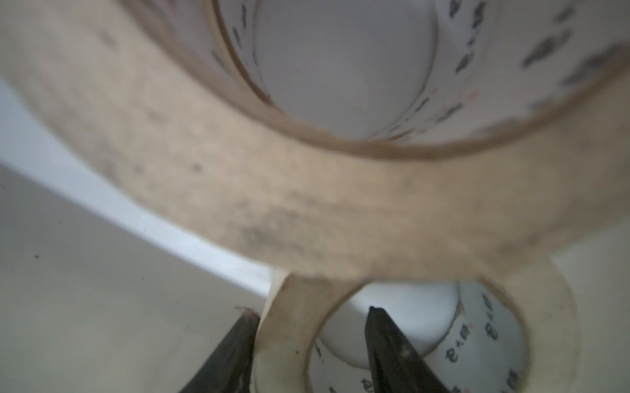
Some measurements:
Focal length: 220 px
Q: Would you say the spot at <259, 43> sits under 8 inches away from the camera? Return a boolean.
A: true
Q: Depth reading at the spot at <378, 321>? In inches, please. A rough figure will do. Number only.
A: 3
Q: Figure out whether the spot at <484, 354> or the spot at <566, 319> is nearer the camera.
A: spot at <566, 319>
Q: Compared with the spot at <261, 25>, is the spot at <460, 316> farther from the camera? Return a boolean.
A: true
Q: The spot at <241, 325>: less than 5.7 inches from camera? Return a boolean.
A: true
